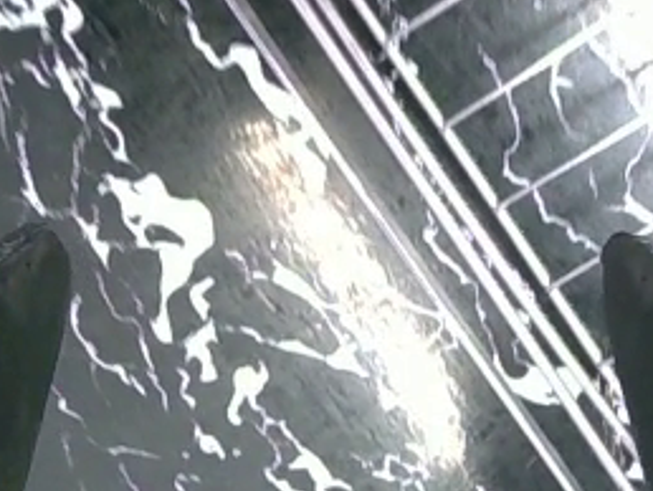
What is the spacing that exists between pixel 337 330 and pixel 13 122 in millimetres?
127

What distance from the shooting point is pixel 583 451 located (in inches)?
13.65

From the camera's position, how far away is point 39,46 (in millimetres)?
314

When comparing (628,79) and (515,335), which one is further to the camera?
(515,335)

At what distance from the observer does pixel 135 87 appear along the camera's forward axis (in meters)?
0.316

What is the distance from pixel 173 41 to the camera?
12.25 inches

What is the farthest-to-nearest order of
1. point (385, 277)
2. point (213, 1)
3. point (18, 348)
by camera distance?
point (385, 277)
point (213, 1)
point (18, 348)

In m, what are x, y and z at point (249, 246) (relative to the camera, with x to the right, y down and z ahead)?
(-0.025, 0.000, 0.330)

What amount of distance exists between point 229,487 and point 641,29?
20.8 centimetres

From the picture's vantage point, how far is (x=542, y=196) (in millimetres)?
320

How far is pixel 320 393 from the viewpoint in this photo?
345 mm

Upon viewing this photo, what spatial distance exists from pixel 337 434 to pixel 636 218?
0.124 meters

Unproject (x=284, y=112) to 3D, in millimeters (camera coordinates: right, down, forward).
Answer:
(-13, -43, 316)

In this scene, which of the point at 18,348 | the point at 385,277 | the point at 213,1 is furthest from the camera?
the point at 385,277

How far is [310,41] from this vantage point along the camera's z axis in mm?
309

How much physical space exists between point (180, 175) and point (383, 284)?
0.076 metres

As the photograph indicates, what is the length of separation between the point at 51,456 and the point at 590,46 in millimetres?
230

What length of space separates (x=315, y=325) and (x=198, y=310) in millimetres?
39

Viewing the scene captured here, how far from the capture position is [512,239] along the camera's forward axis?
1.067 feet

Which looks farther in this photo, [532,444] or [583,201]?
[532,444]

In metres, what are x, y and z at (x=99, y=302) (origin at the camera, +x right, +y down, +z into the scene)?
(-0.076, 0.019, 0.339)

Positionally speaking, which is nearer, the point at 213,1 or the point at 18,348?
the point at 18,348

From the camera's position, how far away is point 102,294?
0.338 meters
